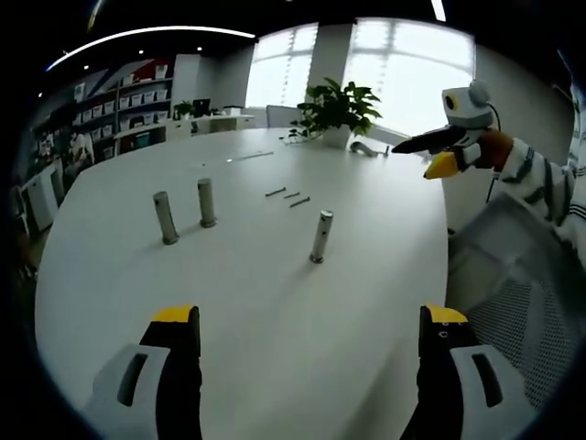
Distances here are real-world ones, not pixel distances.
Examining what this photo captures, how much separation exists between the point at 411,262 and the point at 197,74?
580.2 cm

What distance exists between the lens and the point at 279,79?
2837 millimetres

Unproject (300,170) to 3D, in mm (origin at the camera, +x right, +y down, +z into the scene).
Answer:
(-14, -146, 505)

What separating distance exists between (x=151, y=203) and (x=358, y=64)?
2.91 m

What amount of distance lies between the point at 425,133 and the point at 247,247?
33.5cm

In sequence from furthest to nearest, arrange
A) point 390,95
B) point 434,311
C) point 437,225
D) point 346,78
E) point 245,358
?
point 346,78 → point 390,95 → point 437,225 → point 245,358 → point 434,311

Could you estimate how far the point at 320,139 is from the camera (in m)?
1.03

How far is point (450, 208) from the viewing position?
6.314 ft

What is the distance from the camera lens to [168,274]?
166mm

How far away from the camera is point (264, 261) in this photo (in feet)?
0.70

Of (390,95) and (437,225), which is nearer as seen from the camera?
(437,225)

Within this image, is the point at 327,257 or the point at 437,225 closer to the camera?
the point at 327,257

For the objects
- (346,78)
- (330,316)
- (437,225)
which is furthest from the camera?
(346,78)

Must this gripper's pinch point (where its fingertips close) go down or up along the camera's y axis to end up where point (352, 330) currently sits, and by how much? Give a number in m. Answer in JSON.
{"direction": "down", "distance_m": 0.038}

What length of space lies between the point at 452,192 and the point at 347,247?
93.78 inches

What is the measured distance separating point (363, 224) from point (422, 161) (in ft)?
4.44

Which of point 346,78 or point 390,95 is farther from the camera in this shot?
point 346,78

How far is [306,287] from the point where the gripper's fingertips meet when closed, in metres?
0.08

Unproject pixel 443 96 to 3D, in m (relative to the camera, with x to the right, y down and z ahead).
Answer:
(0.212, -0.197, 0.192)

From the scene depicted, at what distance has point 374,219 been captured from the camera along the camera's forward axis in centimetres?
33.3

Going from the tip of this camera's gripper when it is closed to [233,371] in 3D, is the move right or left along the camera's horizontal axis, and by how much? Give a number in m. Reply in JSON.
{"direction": "left", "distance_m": 0.058}

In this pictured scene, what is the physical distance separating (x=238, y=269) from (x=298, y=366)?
11.7 centimetres

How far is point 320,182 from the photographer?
44.1 cm

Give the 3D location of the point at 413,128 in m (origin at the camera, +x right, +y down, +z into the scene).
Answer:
(1.337, -1.194, 1.932)

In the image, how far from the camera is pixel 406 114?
6.248 feet

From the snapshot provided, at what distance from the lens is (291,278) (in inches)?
7.82

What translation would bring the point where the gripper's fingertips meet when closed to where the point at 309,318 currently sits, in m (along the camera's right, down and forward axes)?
(-0.001, 0.026, 0.045)
